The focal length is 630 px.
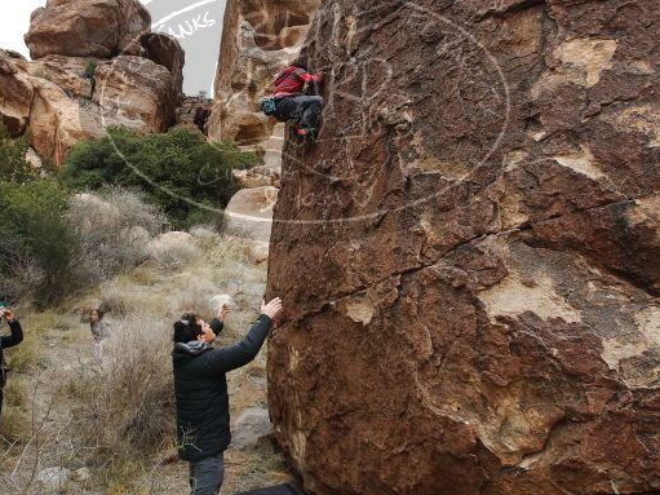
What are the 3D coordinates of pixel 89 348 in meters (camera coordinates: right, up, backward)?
(-2.58, -1.08, -6.71)

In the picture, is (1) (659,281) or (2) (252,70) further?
(2) (252,70)

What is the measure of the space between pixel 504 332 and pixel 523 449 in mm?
448

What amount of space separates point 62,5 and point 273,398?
23.1m

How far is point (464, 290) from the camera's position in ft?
8.74

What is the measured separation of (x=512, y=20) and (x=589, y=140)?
0.73m

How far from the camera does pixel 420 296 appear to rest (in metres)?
2.81

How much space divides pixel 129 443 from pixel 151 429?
212mm

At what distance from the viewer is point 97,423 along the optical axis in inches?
185

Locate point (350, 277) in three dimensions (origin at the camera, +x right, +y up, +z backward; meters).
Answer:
(0.10, -0.15, -3.19)

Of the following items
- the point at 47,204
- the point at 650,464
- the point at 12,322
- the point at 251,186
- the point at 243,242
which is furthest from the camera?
the point at 251,186

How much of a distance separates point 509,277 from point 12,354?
545 centimetres

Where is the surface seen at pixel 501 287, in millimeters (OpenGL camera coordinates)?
(693, -161, -2590)

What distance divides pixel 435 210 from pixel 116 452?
2990mm

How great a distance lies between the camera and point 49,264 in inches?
346

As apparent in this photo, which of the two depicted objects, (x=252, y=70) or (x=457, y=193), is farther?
(x=252, y=70)

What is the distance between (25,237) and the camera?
8971 millimetres

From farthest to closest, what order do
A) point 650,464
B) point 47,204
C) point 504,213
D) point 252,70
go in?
1. point 252,70
2. point 47,204
3. point 504,213
4. point 650,464

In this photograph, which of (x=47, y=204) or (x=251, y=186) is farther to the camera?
(x=251, y=186)

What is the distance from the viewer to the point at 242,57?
1922 cm

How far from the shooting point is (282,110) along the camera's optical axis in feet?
12.7

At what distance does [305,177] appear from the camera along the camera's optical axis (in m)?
3.88

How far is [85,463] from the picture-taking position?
437 centimetres
